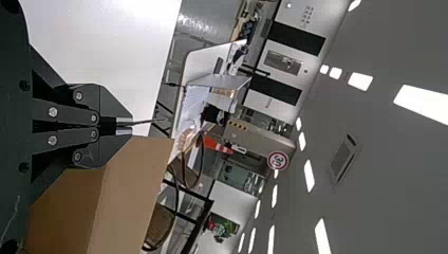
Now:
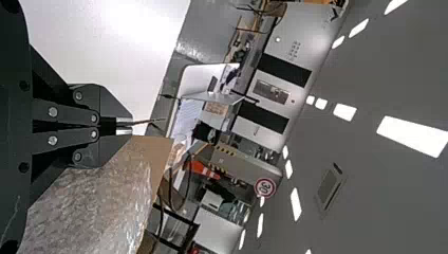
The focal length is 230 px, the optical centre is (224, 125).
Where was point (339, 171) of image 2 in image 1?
[353, 143]
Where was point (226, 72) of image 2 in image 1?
[232, 51]
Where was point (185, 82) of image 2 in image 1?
[189, 68]
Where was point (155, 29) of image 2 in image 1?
[148, 30]
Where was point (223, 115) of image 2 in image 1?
[231, 97]
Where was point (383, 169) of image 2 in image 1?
[398, 141]
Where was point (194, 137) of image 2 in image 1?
[203, 119]
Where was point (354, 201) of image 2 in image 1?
[367, 173]
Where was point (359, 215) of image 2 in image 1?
[372, 186]
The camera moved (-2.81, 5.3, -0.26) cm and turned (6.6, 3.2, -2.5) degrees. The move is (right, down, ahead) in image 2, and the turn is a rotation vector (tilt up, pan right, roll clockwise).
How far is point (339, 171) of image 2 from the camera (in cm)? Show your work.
Match in image 1: (353, 143)
Lens distortion: small
With the camera's turn undone = (353, 143) rotated by (-6.6, -3.2, 2.5) degrees = (337, 174)
Parallax in y = 174 − 171 = 3 px, too small to triangulate
Depth ≈ 387.9 cm
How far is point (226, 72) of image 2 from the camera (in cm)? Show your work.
Match in image 1: (232, 51)
Lens distortion: small
With the camera's turn undone = (232, 51) rotated by (-6.6, -3.2, 2.5) degrees = (222, 79)
Parallax in y = 79 − 72 = 7 px, too small to triangulate
Depth ≈ 163.2 cm
